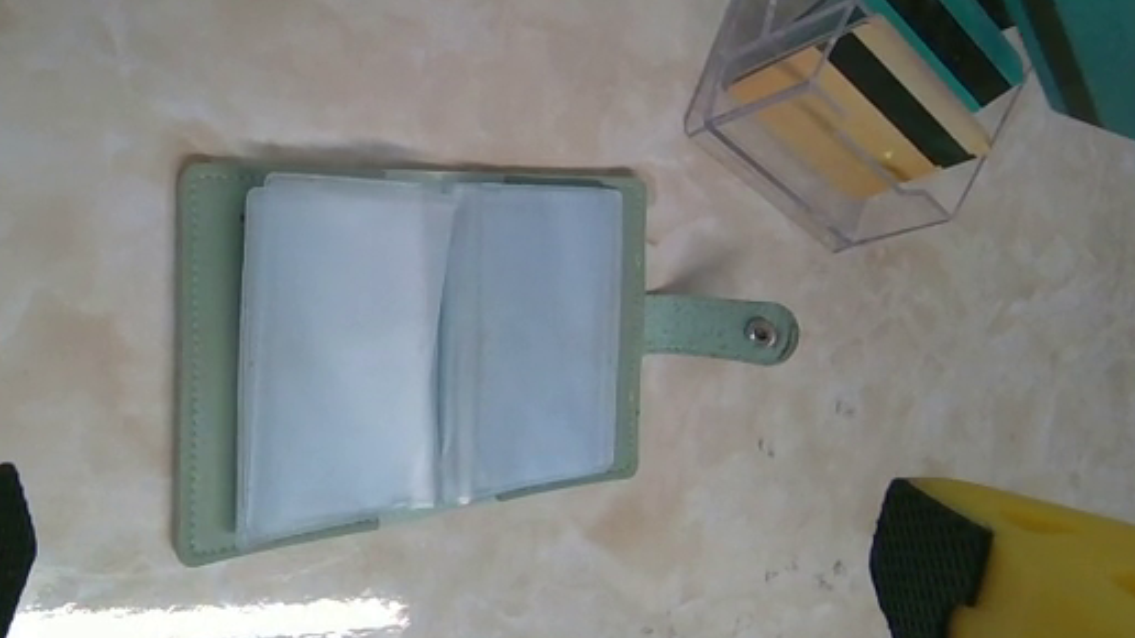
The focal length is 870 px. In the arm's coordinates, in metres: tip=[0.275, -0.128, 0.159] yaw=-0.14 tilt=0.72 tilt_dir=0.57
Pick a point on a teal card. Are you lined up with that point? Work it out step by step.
Teal card: at (1096, 27)
Spot straight below the gripper: (127, 331)
Gap right in the image ~ 0.246 m
Gap up in the image ~ 0.084 m
Image right, in the arm's axes = (cos(yaw), sin(yaw)) = (cos(-0.14), sin(-0.14)) = (0.990, -0.140)
Image up, in the arm's axes = (-sin(yaw), cos(yaw)) = (0.140, 0.990)
Move = gap right * image right + gap up * image up = 0.246 * (0.990, -0.140) + 0.084 * (0.140, 0.990) = (0.255, 0.049) m
Target = tip + move = (0.275, -0.128) + (0.255, 0.049) = (0.530, -0.079) m
Distance to move = sqrt(0.255**2 + 0.049**2) = 0.260 m
Lined up (within 0.02 m)? 0.260 >= 0.02, so no
